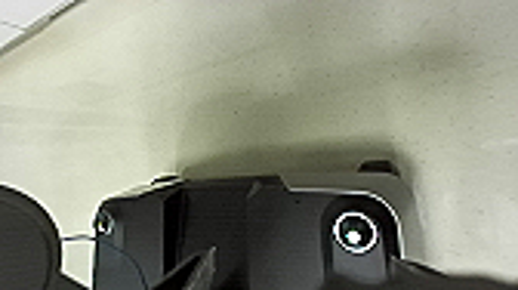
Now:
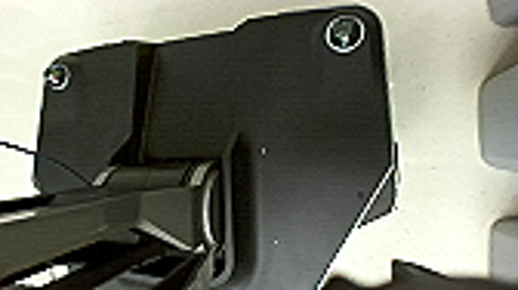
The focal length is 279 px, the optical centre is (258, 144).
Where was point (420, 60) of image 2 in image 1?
[473, 180]
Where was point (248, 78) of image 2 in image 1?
[259, 262]
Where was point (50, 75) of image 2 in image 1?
[99, 223]
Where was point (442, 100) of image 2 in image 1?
[505, 230]
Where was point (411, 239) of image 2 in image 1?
out of view
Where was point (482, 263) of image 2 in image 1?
out of view
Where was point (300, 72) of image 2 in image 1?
[310, 264]
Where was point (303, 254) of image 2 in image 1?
out of view
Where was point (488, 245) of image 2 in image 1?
out of view
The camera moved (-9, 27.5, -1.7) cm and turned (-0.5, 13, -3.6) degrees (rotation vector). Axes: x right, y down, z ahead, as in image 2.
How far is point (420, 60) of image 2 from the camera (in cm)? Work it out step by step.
In image 1: (473, 180)
Lens distortion: small
With the camera's turn undone = (473, 180) rotated by (0.5, -13, 3.6) degrees = (384, 183)
Shift in y = 183 - 60 = 123 px
Pixels from centre = 183 - 144 = 39 px
Depth = (focal length * move down - pixels from centre * move ahead) / shift = (279 * 27.5 - 39 * (-1.7)) / 123 = (7672.5 - (-66.3)) / 123 = 7738.8 / 123 = 62.9 cm
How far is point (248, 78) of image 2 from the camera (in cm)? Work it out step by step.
In image 1: (259, 262)
Lens distortion: small
With the camera's turn undone = (259, 262) rotated by (0.5, -13, 3.6) degrees = (187, 260)
Shift in y = 260 - 78 = 182 px
Pixels from centre = 260 - 144 = 116 px
Depth = (focal length * move down - pixels from centre * move ahead) / shift = (279 * 27.5 - 116 * (-1.7)) / 182 = (7672.5 - (-197.2)) / 182 = 7869.7 / 182 = 43.2 cm
